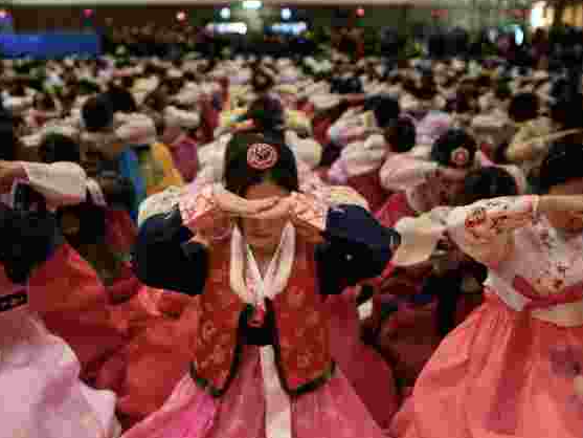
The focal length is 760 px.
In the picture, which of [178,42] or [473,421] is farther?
[178,42]

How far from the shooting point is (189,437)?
2151 millimetres

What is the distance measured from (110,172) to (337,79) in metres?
5.88

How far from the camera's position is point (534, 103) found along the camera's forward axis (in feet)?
19.5

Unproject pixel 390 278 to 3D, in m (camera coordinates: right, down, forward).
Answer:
(0.43, 0.26, 3.38)

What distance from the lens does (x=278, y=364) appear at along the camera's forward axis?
7.04ft

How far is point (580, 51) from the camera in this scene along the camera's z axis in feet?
46.0

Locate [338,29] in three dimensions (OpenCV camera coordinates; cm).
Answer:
(165, -665, 2654)

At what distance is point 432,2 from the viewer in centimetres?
2324

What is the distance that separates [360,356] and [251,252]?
0.98m

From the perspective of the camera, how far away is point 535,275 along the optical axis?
211 centimetres

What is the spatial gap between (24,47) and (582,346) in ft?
72.9

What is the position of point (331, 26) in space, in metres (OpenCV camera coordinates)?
(1.43, -6.94, 27.21)

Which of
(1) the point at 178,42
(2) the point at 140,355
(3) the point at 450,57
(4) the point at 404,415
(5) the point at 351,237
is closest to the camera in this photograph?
(5) the point at 351,237

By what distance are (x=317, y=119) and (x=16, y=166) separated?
544 cm

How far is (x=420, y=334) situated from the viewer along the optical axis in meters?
3.20

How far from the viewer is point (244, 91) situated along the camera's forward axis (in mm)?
9060

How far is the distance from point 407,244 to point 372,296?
3.84 ft

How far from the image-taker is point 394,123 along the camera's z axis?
14.5ft

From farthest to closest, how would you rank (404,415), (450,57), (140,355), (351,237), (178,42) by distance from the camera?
(178,42) > (450,57) > (140,355) > (404,415) > (351,237)

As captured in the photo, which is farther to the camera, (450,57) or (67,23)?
(67,23)

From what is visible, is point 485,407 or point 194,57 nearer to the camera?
point 485,407

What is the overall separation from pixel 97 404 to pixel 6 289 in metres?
0.53
